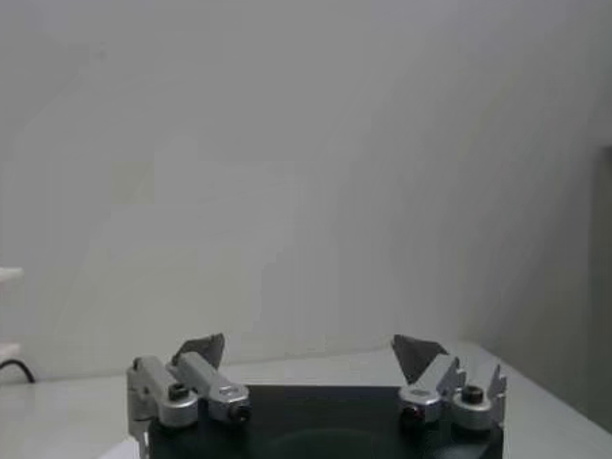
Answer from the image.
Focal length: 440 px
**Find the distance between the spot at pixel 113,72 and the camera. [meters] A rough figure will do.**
Approx. 0.61 m

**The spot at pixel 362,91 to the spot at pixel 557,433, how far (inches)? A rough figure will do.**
Approx. 18 in

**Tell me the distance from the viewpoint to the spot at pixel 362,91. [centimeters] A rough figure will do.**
Approx. 63 cm

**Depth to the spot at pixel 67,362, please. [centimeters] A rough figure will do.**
Approx. 63 cm

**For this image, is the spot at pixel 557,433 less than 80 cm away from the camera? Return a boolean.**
True

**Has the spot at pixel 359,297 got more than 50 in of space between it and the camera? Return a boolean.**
False

